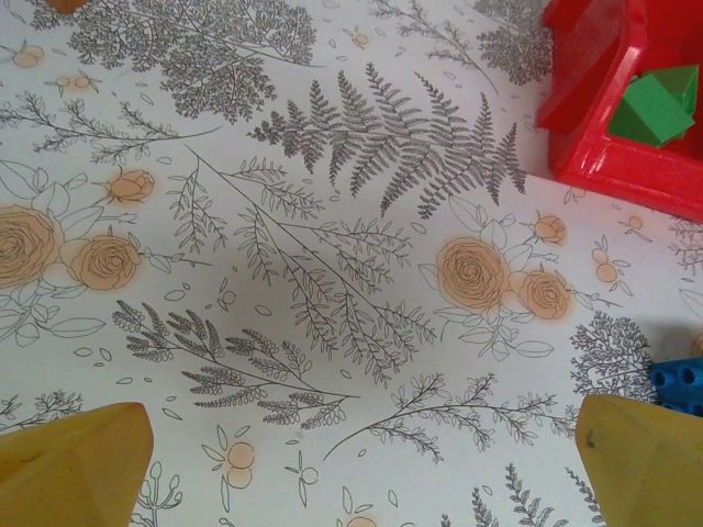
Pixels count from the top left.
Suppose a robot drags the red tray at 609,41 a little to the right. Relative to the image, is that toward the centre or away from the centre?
away from the centre

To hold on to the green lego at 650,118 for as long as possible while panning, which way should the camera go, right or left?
right

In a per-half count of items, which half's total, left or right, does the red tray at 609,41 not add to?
left

